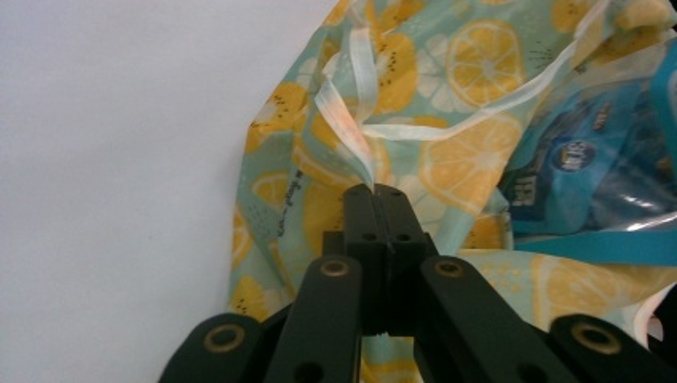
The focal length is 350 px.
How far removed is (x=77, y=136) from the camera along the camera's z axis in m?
0.154

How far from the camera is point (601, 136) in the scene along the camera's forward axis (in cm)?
13.3

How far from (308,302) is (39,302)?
13.5 cm

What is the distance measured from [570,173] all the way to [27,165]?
219 mm

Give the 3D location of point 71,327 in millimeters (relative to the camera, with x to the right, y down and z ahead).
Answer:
(-106, 54, 136)

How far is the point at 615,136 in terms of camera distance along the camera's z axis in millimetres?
129

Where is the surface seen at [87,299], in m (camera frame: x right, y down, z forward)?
(-0.103, 0.044, 0.141)

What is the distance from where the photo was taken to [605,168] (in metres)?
0.125

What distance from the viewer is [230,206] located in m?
0.178

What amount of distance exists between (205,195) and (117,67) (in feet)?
0.249

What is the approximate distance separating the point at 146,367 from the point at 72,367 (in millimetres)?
26

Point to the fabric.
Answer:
(352, 136)

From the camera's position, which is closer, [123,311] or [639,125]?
[639,125]

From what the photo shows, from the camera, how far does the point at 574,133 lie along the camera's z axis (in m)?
0.141

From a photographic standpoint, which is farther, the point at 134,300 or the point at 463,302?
the point at 134,300

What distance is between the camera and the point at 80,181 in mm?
150

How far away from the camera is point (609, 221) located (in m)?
0.117

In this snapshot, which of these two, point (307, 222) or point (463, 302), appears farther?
point (307, 222)

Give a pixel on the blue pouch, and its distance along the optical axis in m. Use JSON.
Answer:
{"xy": [583, 160], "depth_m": 0.132}
